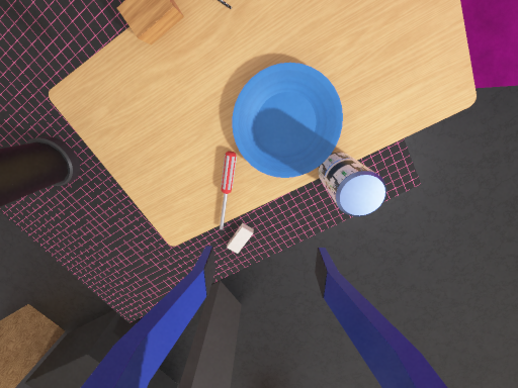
> Gripper needs to go left or right to reach the block at pixel <150, 17>?
left
> Is the can still farther away than 300 millimeters along the line the tool tip is pointing?
no
> Verify: TCP axis passes within 40 millimeters of the plate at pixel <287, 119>.
no
> how far do the fingers have to go forward to get to the screwdriver
Use millimetres.
around 253 millimeters
> How far off is the block at pixel <150, 17> from whoever took this picture? Use millimetres.
around 293 millimeters
> Compute the distance from the fingertips to the block at pixel <240, 237>. Use millimetres.
around 303 millimeters
